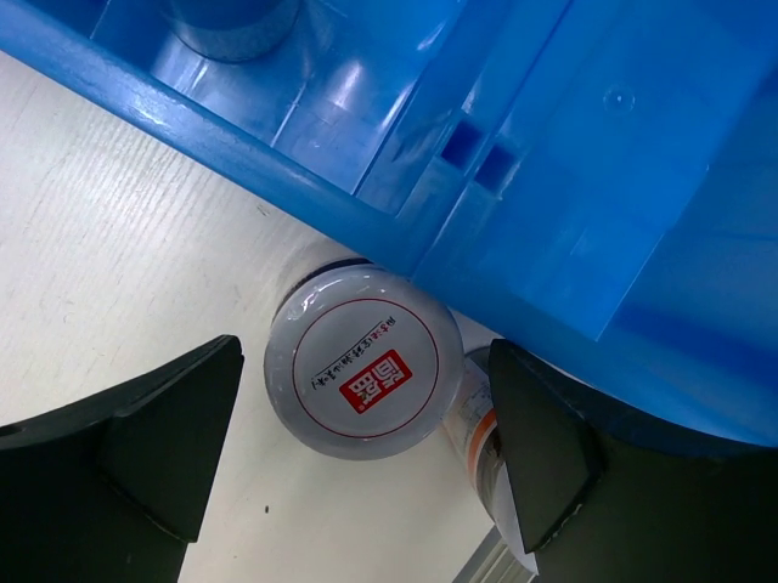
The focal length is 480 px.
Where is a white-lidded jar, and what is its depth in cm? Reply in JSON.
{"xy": [366, 358], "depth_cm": 14.2}
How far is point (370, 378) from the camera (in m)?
0.144
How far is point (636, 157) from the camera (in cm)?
24.0
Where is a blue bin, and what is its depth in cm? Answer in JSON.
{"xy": [561, 163], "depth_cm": 23.5}
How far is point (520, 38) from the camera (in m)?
0.114
